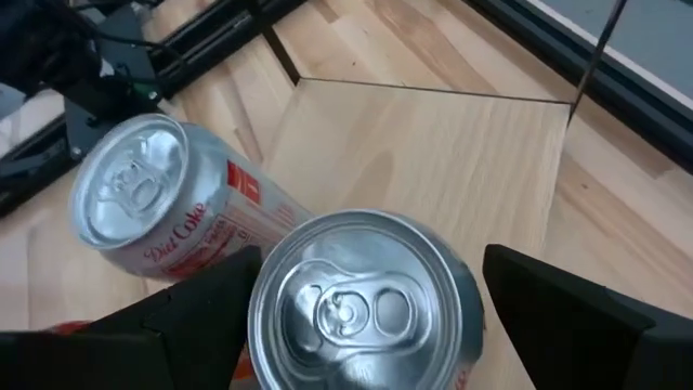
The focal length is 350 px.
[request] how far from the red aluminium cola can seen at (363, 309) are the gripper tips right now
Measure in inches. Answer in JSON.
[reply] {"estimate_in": 1}
